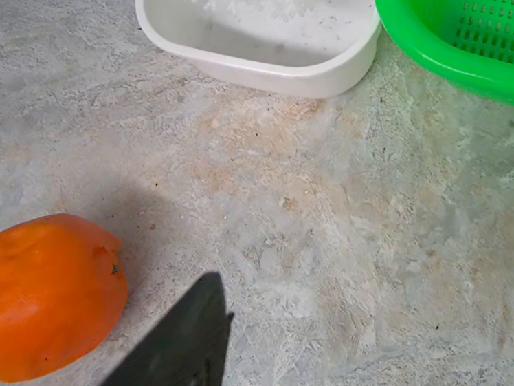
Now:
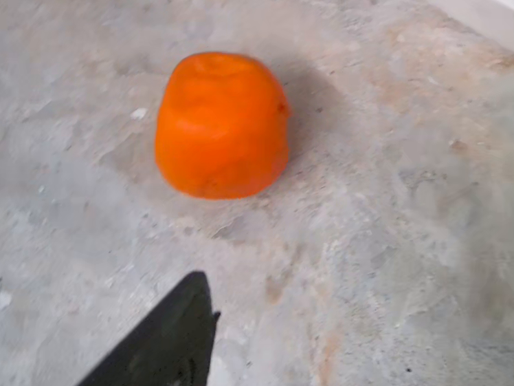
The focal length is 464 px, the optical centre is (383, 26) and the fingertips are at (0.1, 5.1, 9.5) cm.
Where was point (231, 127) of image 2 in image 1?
[41, 299]
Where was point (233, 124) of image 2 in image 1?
[43, 295]
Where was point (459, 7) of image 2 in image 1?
[252, 80]
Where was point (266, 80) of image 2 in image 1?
[74, 232]
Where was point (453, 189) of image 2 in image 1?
[293, 244]
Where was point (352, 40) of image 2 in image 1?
[169, 144]
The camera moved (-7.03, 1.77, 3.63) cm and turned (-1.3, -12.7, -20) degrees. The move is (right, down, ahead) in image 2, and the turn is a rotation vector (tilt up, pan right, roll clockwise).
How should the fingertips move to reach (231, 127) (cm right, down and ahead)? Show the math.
Same point in image 1: (41, 299)
Lens distortion: small
Corrected for the turn = (41, 299) rotated by (1.3, 12.7, 20) degrees = (123, 152)
Shift in x = 123 - 231 = -108 px
Pixels from centre = 123 - 383 = -260 px
Depth = (focal length · move right - pixels from centre · move ahead) / shift = (464 · (-7.03) - (-260) · 3.63) / (-108) = (-3261.92 - (-943.8)) / (-108) = -2318.12 / (-108) = 21.5 cm
Right of the camera ≈ -7.0 cm
Down from the camera ≈ 4.3 cm
Offset = (right, down, depth) - fingertips = (-7.0, 4.3, 21.5) - (0.1, 5.1, 9.5) = (-7.1, -0.8, 12.0) cm
Between the fingers? no
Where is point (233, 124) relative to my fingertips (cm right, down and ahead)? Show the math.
Same point in image 1: (43, 295)
Lens distortion: small
Corrected for the turn = (43, 295) rotated by (1.3, 12.7, 20) degrees = (125, 150)
Shift in x = 125 - 233 = -108 px
Pixels from centre = 125 - 383 = -258 px
Depth = (focal length · move right - pixels from centre · move ahead) / shift = (464 · (-7.03) - (-258) · 3.63) / (-108) = (-3261.92 - (-936.54)) / (-108) = -2325.38 / (-108) = 21.5 cm
Right of the camera ≈ -6.9 cm
Down from the camera ≈ 4.2 cm
Offset = (right, down, depth) - fingertips = (-6.9, 4.2, 21.5) - (0.1, 5.1, 9.5) = (-7.0, -0.9, 12.0) cm
Between the fingers? no
